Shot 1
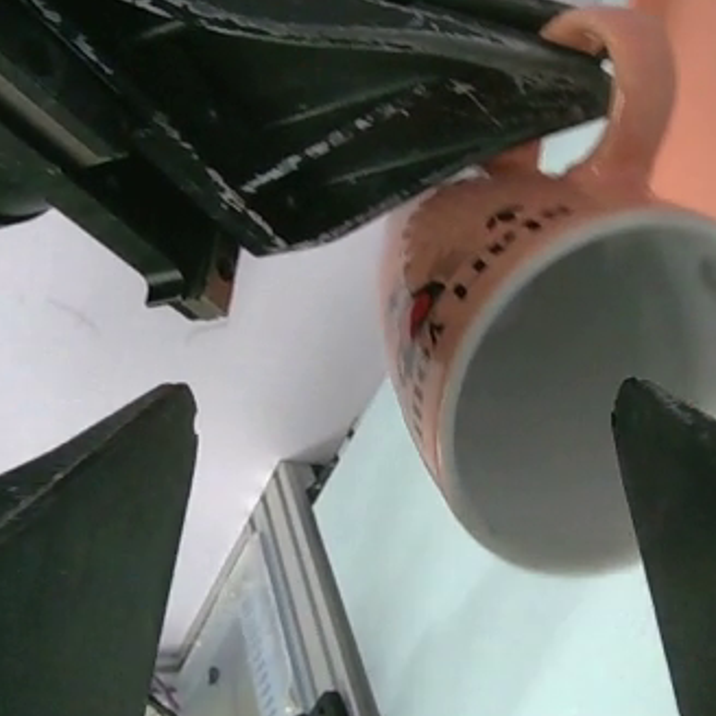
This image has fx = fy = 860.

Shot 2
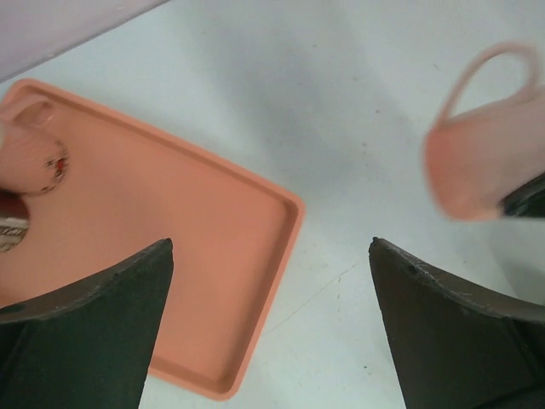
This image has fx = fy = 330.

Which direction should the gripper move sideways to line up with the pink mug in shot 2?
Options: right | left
left

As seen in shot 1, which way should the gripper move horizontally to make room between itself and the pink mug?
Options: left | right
left

